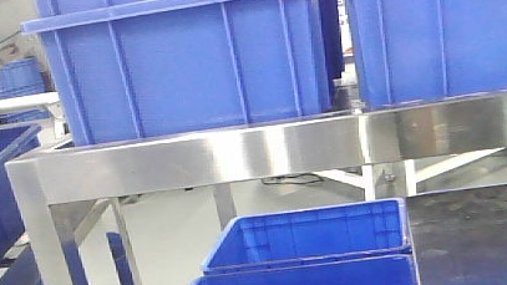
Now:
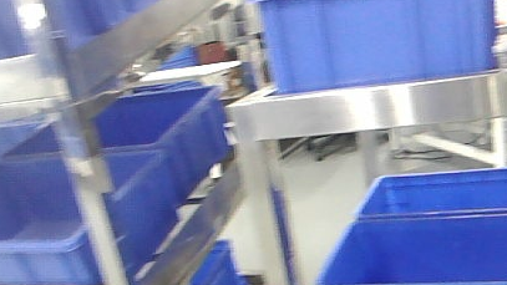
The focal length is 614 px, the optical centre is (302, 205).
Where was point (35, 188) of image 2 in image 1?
out of view
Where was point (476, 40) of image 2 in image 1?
[309, 77]
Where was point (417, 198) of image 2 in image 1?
[278, 239]
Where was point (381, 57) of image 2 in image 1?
[198, 99]
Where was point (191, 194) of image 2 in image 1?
[6, 254]
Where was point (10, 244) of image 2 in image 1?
out of view
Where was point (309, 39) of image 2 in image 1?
[107, 77]
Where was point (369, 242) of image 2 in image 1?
out of view
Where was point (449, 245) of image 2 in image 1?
out of view
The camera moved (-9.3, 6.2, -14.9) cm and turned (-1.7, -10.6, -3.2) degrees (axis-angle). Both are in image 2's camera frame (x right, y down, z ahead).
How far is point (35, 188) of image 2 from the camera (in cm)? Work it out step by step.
Same point in image 1: out of view, so can't triangulate
Depth by eye: about 146.9 cm
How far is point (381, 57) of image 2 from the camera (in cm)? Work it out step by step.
Same point in image 1: (198, 99)
Lens distortion: small
Corrected for the turn = (198, 99) rotated by (1.7, 10.6, 3.2) degrees = (319, 79)
Parallax in x = 319 - 381 = -62 px
Pixels from centre = 319 - 302 = 17 px
Depth = (focal length * move right - pixels from centre * move ahead) / parallax = (614 * (-9.3) - 17 * (-14.9)) / (-62) = (-5710.2 - (-253.3)) / (-62) = -5456.9 / (-62) = 88.0 cm
